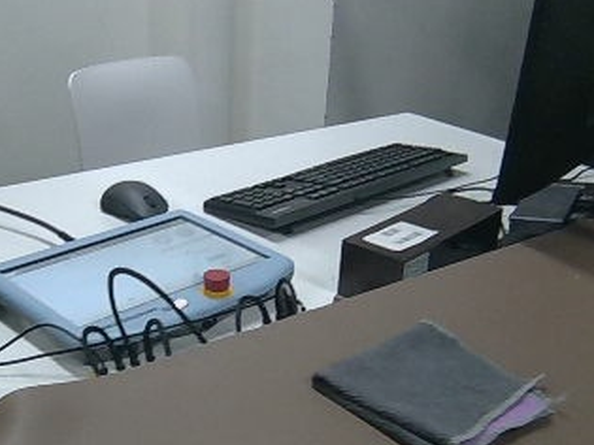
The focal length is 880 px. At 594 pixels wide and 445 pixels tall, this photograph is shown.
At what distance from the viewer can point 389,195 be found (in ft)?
4.26

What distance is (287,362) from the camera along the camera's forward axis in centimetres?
64.8

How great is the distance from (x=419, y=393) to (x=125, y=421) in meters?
0.20

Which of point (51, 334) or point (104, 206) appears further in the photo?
point (104, 206)

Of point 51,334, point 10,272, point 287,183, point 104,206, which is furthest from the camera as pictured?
point 287,183

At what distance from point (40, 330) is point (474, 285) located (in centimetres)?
41.3

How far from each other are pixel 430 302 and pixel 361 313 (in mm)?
67

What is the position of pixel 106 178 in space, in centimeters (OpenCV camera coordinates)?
(-28.6, -6.7, 131.0)

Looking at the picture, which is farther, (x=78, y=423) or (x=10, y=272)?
(x=10, y=272)

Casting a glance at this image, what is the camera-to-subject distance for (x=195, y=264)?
970mm

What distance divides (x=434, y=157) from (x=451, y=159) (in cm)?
3.0

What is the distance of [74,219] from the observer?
1140 millimetres

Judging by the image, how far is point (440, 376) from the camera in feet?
2.06

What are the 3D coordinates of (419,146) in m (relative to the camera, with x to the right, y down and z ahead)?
(0.193, -0.120, 1.444)

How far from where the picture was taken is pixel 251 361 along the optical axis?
25.45 inches

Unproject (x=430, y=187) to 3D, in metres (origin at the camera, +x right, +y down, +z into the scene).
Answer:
(0.195, -0.050, 1.326)

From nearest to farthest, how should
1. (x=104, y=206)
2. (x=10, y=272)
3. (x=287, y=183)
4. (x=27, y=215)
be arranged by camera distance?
(x=10, y=272)
(x=27, y=215)
(x=104, y=206)
(x=287, y=183)

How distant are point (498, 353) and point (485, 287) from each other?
0.12 meters

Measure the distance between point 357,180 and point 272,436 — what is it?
29.55 inches

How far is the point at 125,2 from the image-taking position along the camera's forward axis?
2558 millimetres

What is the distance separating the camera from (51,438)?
537 millimetres

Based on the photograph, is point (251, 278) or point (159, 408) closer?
point (159, 408)

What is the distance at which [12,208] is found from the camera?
1.17 metres
